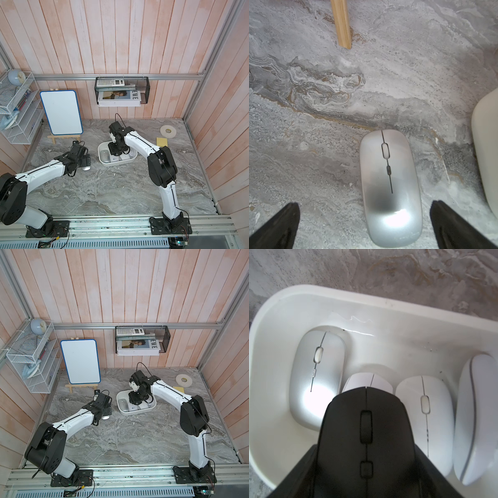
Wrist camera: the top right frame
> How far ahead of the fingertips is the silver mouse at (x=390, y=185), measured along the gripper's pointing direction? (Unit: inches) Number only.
1.3
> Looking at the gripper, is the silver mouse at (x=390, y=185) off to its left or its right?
right
